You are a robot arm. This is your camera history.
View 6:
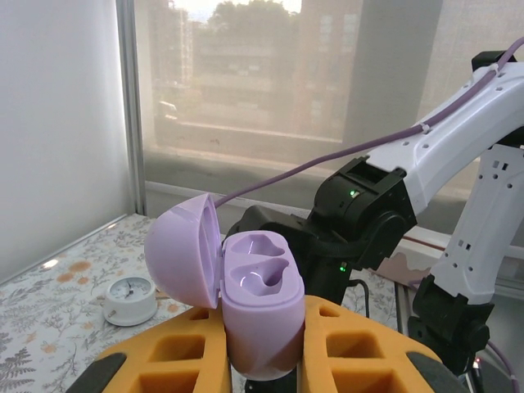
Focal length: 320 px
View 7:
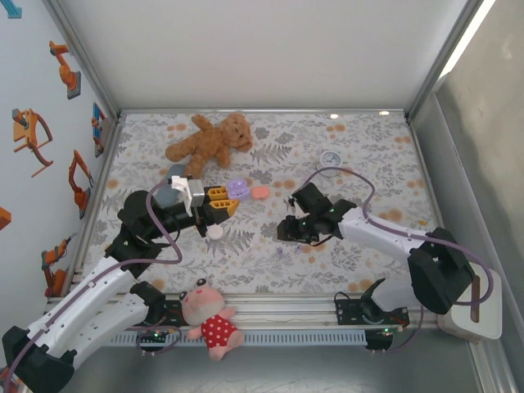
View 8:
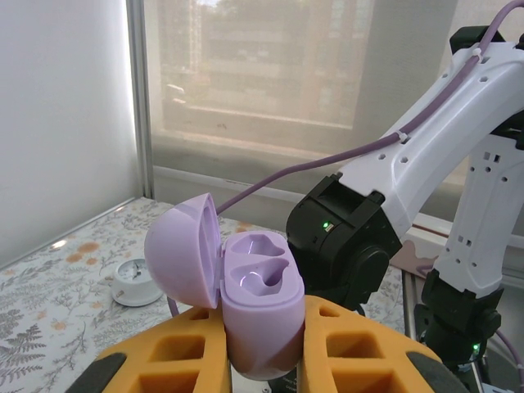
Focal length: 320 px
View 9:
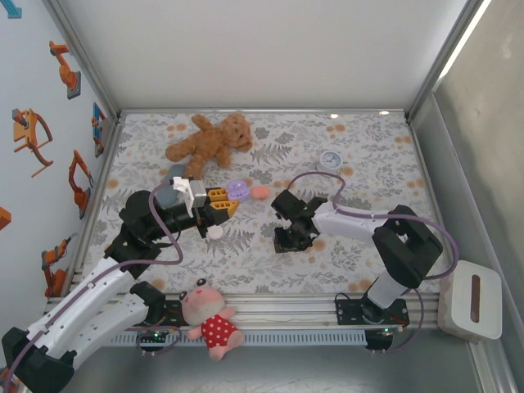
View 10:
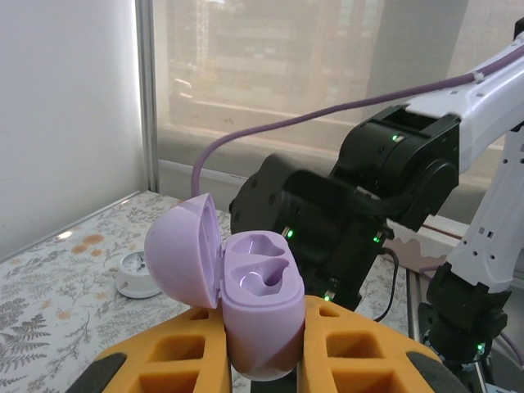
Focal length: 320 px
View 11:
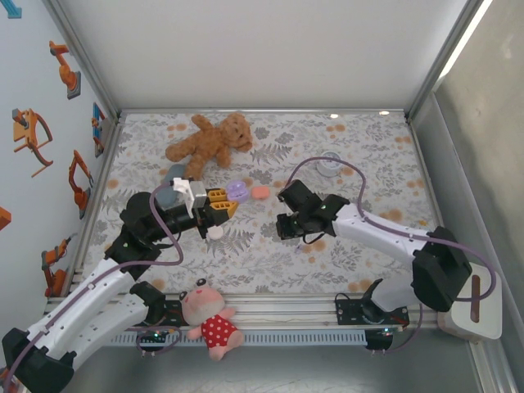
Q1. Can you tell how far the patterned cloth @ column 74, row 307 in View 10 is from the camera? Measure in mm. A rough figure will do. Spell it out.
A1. five hundred six millimetres

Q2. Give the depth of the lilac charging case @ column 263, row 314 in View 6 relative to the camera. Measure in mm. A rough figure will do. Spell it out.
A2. sixty-nine millimetres

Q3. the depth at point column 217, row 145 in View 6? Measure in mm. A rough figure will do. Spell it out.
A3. nine hundred four millimetres

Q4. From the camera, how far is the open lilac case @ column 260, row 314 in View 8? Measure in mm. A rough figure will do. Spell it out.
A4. sixty-nine millimetres

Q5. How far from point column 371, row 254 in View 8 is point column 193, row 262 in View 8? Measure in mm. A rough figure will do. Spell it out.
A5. one hundred eighty-nine millimetres

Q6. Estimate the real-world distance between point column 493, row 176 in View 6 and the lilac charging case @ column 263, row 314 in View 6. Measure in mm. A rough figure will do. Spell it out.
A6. four hundred twenty-seven millimetres

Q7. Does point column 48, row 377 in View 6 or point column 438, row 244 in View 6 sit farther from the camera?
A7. point column 438, row 244 in View 6

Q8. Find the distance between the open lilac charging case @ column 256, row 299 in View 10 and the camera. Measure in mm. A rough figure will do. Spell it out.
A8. seventy-one millimetres

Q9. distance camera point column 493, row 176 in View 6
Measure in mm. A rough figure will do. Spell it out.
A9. three hundred eighty-six millimetres

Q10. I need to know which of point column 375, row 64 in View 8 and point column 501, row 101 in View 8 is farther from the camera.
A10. point column 375, row 64 in View 8

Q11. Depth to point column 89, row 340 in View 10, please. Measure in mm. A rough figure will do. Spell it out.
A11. four hundred fifty-one millimetres

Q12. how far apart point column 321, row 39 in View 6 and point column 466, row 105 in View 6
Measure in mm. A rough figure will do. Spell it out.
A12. five hundred fifteen millimetres

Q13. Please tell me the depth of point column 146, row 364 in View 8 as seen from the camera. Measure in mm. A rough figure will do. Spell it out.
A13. sixty-one millimetres

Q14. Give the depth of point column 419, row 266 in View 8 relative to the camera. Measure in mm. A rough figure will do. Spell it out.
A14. six hundred fifty-two millimetres

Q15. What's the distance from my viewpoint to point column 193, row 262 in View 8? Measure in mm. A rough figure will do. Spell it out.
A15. seventy-two millimetres

